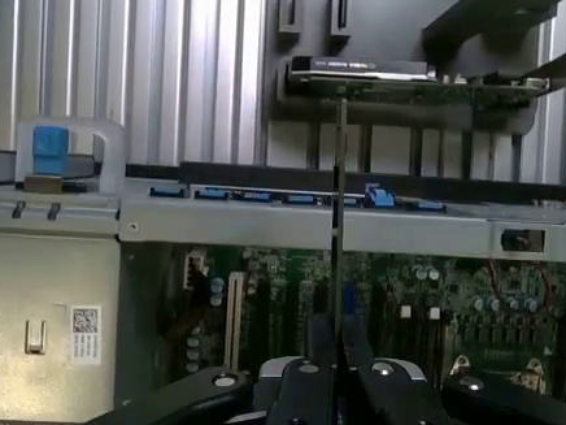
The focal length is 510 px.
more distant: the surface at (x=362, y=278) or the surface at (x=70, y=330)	The surface at (x=362, y=278).
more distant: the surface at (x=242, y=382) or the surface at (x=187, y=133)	The surface at (x=187, y=133).
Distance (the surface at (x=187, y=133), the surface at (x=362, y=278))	167mm.
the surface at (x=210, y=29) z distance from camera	372mm.
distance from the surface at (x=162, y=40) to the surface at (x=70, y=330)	232mm.
